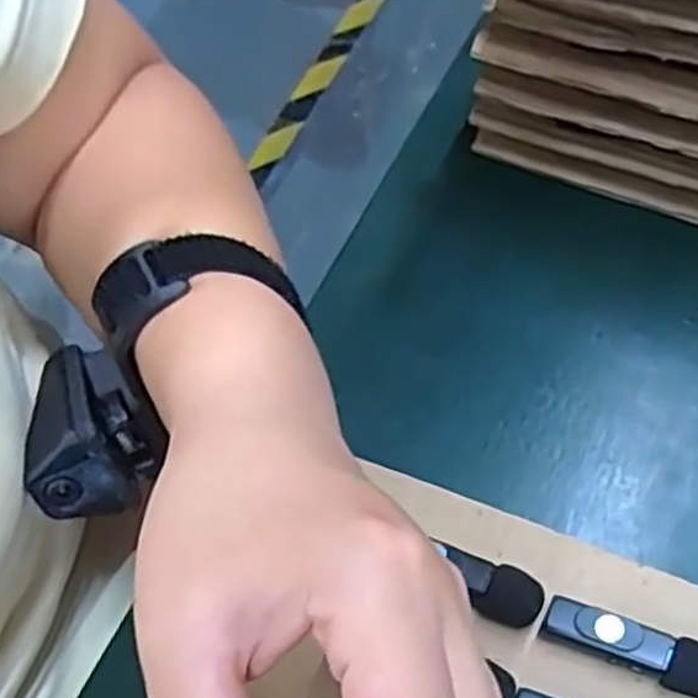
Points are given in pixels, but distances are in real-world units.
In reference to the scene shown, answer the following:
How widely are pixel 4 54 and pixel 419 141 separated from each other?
0.201 metres

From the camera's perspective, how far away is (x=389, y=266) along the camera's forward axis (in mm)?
403

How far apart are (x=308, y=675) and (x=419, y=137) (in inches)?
10.51

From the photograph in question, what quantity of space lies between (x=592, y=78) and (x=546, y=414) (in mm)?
140

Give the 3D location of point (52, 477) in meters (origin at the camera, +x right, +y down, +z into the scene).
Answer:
(-0.091, 0.043, 0.269)

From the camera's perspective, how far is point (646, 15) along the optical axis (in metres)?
0.334

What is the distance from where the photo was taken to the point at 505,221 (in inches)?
16.08

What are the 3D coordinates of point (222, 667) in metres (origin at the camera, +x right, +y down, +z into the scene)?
(-0.028, 0.070, 0.172)

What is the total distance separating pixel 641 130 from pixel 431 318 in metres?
0.121

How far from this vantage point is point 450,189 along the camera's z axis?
417 millimetres

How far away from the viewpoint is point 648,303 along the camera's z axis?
373mm

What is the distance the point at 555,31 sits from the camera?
1.202 ft

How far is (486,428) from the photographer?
0.348 meters

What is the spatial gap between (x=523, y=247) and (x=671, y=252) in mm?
70

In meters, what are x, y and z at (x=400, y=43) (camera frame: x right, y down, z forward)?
(0.098, -0.471, 1.485)

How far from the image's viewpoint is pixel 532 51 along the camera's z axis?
377 mm

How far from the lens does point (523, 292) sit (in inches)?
15.14
